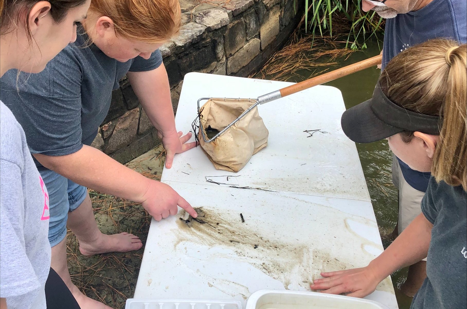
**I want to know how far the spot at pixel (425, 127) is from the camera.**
Roughly 1.37 metres.

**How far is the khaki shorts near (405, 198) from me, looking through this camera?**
Roughly 1.94 metres.

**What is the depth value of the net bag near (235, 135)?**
Roughly 1.85 metres.

